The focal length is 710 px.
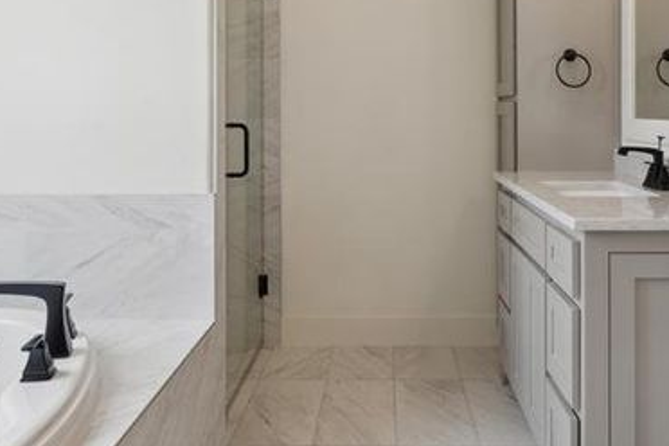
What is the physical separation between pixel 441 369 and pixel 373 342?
0.43 meters

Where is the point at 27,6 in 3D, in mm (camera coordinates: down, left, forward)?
(-648, 896, 2114)

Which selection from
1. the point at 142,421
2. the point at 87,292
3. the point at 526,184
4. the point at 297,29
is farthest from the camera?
the point at 297,29

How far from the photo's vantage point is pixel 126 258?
221cm

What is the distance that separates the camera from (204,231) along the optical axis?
7.16 ft

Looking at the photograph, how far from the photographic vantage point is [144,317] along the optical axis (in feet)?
7.26

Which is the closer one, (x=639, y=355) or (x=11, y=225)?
(x=639, y=355)

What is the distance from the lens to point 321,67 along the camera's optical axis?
3442mm

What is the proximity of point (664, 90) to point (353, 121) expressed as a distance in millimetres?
1516

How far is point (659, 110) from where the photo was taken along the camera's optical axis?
2471 mm

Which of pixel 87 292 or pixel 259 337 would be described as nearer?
pixel 87 292

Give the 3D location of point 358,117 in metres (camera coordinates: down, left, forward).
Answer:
(-0.53, -0.13, 3.47)

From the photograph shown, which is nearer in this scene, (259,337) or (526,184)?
(526,184)

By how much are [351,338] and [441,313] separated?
17.9 inches

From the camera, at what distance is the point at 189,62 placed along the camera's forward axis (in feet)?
6.91

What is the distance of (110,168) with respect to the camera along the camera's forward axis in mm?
2180

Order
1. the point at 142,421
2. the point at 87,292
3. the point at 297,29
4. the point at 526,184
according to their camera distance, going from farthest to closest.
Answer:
the point at 297,29
the point at 526,184
the point at 87,292
the point at 142,421

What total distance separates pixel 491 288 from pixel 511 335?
0.73 meters

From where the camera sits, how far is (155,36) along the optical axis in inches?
82.7

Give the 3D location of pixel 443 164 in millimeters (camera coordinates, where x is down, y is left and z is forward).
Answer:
(-299, -543, 3474)

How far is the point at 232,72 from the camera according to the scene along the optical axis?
2.64 meters

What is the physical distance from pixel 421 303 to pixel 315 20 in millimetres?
1476

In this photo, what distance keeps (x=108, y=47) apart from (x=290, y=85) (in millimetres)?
1436
